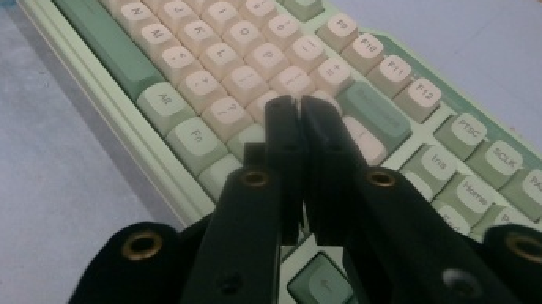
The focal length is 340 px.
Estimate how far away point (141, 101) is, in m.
0.153
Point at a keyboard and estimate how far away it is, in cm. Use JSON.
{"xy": [189, 30], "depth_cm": 17.5}
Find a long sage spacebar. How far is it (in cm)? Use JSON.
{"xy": [122, 57], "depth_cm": 16.0}
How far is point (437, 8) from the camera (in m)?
0.287
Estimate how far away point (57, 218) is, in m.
0.142
